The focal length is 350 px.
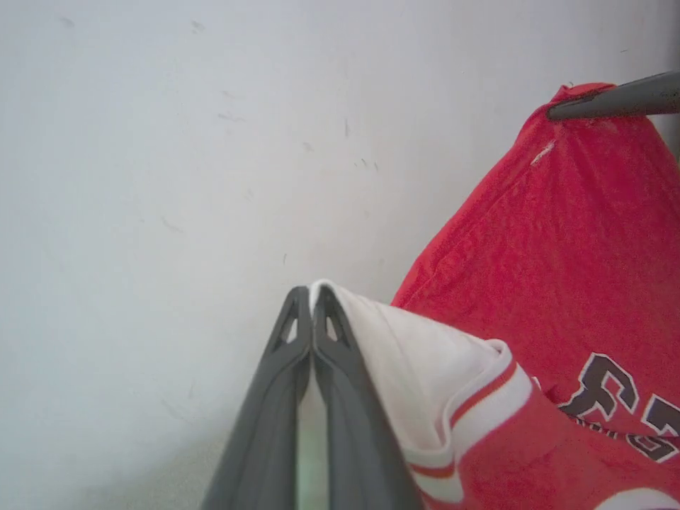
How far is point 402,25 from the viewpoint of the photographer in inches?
17.14

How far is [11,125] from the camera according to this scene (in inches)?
12.15

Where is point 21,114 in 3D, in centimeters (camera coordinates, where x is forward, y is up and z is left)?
(30.9, 13.5, 30.6)

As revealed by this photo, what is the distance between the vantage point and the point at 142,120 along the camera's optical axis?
35.4 centimetres

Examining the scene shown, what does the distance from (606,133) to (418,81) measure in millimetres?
273

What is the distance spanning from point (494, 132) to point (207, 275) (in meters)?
0.484

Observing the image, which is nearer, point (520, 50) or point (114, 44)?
point (114, 44)

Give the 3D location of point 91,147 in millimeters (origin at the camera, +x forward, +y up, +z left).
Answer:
(344, 111, 257)

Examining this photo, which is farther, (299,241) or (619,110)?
(299,241)

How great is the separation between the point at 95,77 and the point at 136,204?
0.132 m

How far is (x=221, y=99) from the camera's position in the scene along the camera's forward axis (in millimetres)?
379

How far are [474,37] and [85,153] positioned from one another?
516mm

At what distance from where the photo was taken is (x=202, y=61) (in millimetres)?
359

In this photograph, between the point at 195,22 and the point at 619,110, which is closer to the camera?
the point at 619,110

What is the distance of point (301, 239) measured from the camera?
48.2 cm

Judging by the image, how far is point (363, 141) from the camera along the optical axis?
18.45 inches

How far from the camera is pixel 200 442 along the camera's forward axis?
0.403 m

